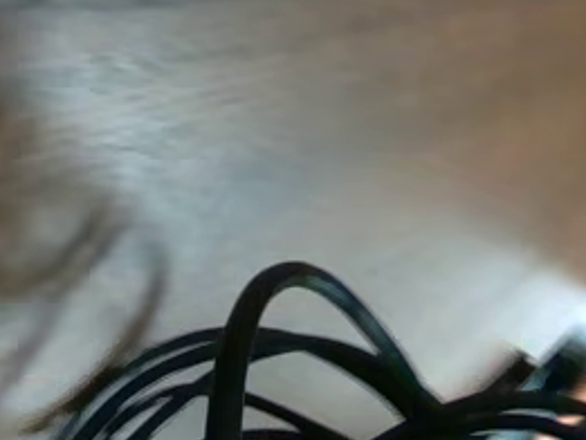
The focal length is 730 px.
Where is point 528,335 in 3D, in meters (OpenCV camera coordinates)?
(0.179, 0.089, 0.566)

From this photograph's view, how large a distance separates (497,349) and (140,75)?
0.412 meters

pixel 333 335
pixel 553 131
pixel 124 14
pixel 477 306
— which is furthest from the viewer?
pixel 477 306

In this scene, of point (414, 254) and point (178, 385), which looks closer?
point (178, 385)

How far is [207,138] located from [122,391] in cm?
6.9

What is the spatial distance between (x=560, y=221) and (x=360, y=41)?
0.996 feet

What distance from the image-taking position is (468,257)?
35.0 cm

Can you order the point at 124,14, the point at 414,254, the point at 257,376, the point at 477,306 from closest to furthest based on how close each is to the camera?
the point at 124,14, the point at 257,376, the point at 414,254, the point at 477,306

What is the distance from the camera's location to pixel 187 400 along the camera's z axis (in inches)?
8.13

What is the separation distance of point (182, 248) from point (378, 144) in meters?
0.080

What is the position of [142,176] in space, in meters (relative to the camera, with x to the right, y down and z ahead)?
(-0.032, -0.009, 0.152)

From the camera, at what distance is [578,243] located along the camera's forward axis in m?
0.529

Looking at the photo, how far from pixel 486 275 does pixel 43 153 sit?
0.301m

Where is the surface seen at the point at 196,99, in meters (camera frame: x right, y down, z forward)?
(-0.021, -0.025, 0.154)

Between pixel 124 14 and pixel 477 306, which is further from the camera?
pixel 477 306

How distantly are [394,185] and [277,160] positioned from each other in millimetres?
70

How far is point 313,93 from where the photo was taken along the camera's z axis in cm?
18.7

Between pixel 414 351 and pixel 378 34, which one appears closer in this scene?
pixel 378 34

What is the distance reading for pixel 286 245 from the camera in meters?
0.212

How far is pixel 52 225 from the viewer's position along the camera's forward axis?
138 mm

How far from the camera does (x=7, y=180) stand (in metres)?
0.125

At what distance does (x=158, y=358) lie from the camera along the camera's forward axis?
0.187 meters

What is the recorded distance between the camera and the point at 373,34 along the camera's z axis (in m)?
0.196
